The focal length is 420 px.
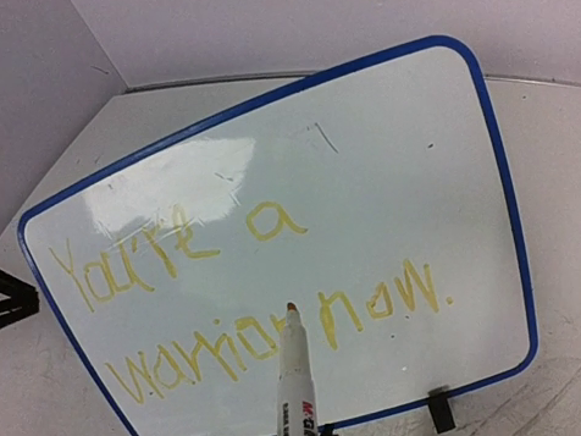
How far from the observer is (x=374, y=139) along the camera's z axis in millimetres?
202

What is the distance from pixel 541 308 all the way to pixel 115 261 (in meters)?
0.302

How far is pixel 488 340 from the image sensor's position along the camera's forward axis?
0.737 feet

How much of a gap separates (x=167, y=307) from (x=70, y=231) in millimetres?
78

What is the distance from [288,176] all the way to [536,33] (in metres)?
0.425

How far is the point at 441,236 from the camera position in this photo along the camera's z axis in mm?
211

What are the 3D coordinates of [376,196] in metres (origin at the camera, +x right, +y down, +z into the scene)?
(0.043, -0.011, 0.209)

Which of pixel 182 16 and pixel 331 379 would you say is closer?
pixel 331 379

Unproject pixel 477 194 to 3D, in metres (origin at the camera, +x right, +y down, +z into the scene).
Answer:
(0.096, -0.013, 0.202)

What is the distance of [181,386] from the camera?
0.849ft

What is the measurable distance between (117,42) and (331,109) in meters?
0.801

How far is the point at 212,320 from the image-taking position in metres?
0.241

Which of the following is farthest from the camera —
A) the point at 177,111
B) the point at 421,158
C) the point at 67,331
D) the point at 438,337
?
the point at 177,111

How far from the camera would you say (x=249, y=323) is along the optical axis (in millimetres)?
238

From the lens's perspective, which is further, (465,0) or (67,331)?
(465,0)

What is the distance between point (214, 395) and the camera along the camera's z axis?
0.844ft

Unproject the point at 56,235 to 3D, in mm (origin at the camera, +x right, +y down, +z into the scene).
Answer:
(-148, 9, 238)

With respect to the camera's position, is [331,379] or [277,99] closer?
[277,99]

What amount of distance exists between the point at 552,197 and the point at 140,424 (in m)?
0.393

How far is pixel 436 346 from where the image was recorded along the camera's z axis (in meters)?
0.230

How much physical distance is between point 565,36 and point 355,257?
429 millimetres

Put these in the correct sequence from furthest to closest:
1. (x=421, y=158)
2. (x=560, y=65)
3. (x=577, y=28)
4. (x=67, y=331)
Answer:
1. (x=560, y=65)
2. (x=577, y=28)
3. (x=67, y=331)
4. (x=421, y=158)

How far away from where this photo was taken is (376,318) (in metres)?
0.229
